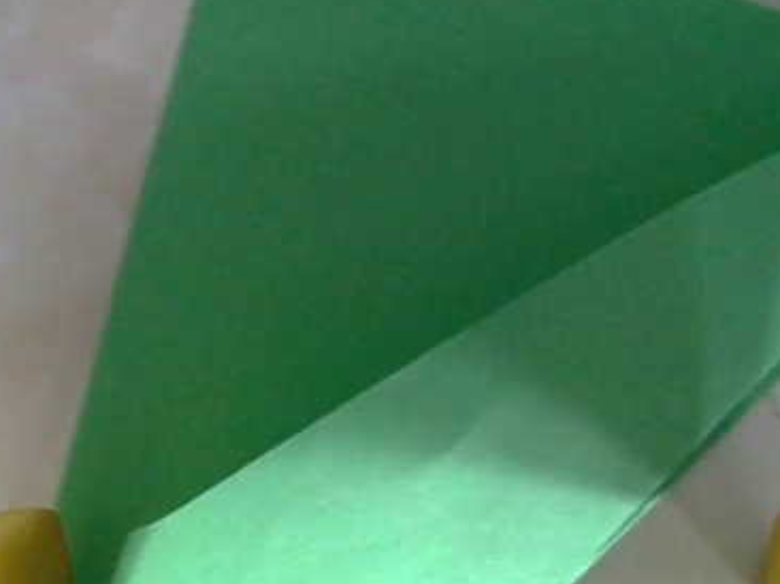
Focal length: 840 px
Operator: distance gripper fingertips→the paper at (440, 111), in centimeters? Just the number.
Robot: 5.0
